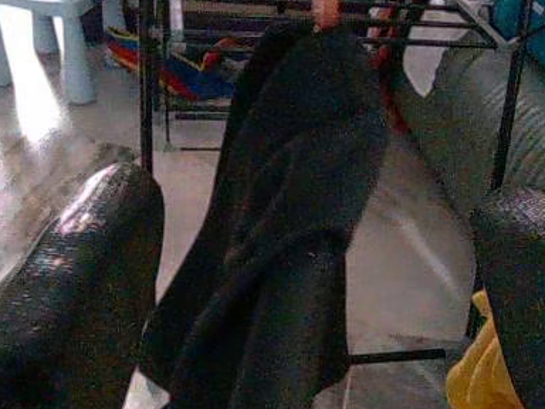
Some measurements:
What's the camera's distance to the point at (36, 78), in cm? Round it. 156 cm
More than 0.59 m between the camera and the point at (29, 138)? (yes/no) yes
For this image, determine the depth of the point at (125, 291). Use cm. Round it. 8 cm
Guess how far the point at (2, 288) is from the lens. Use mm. 67 mm
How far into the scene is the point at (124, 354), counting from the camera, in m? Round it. 0.08 m
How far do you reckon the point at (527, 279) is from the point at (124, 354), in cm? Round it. 6 cm
